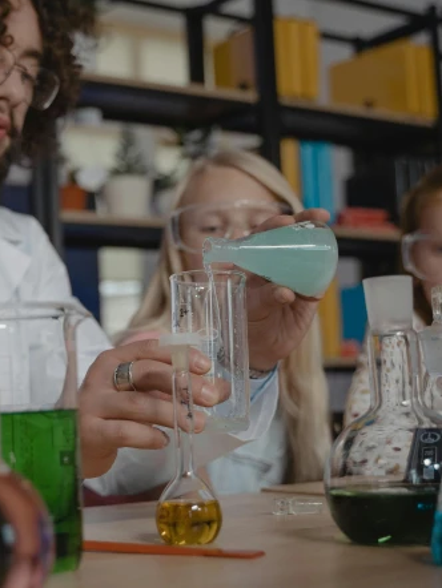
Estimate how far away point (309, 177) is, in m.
3.506
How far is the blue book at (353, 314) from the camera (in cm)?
363.3
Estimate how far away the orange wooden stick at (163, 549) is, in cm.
76.2
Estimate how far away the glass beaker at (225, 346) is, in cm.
84.7
